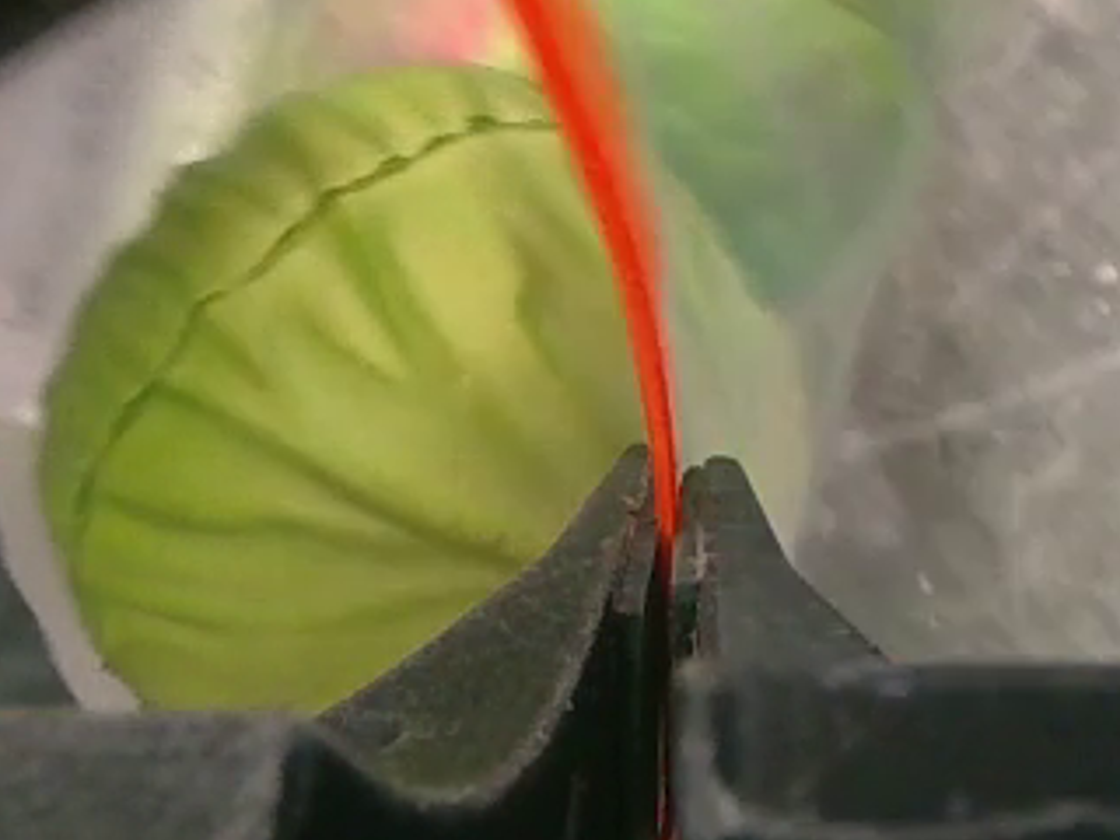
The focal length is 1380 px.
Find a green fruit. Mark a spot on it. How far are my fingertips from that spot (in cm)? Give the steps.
Where the fingertips would meet: pixel (708, 464), depth: about 14.9 cm
Green fruit: pixel (341, 390), depth: about 15.1 cm
Forward = object depth - fingertip depth = 15.1 - 14.9 = 0.2 cm
Right of the fingertips: about -4.0 cm
Down from the fingertips: about -0.8 cm
Straight-line distance = sqrt(forward^2 + right^2 + down^2) = sqrt(0.2^2 + (-4.0)^2 + (-0.8)^2) = 4.1 cm
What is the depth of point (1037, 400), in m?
0.389
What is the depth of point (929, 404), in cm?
40.1
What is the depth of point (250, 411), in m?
0.151
